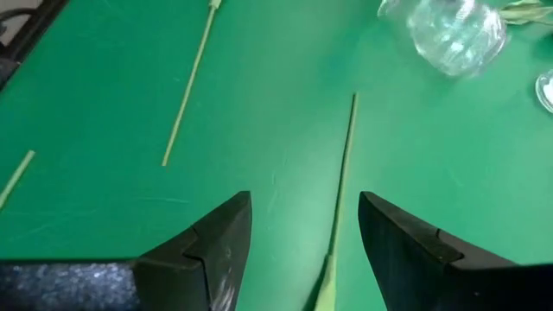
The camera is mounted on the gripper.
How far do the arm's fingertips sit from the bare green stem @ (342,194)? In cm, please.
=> 17.9 cm.
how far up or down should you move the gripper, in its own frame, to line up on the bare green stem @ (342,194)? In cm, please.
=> 7.8 cm down.
